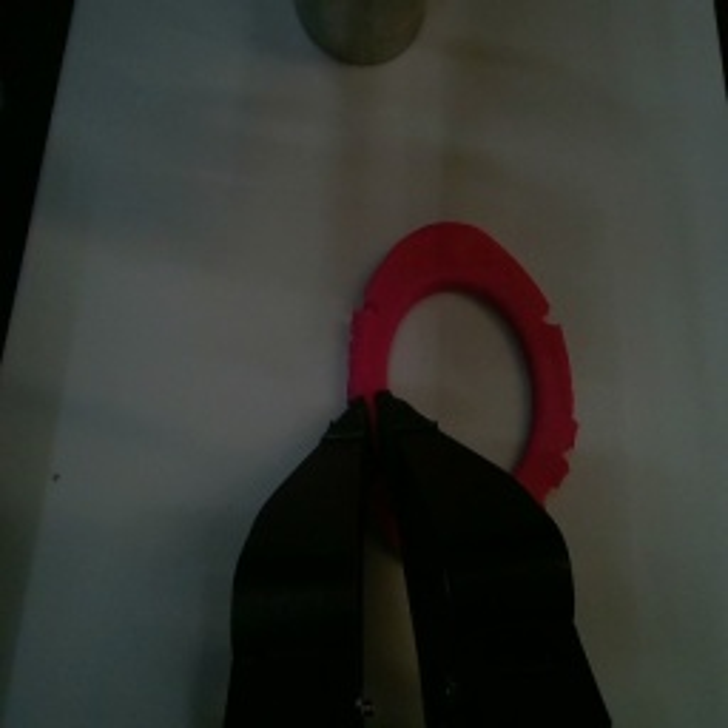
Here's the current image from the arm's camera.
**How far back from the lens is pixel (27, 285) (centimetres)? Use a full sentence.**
Pixel (27, 285) is at a depth of 13.9 centimetres.

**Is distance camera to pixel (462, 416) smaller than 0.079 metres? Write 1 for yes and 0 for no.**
0

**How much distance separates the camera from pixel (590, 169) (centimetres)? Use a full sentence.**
The camera sees pixel (590, 169) at a depth of 16.8 centimetres.

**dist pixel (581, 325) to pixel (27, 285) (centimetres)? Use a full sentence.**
Measured in 3D, the distance from pixel (581, 325) to pixel (27, 285) is 18.4 centimetres.

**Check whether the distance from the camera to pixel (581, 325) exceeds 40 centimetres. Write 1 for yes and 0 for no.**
0

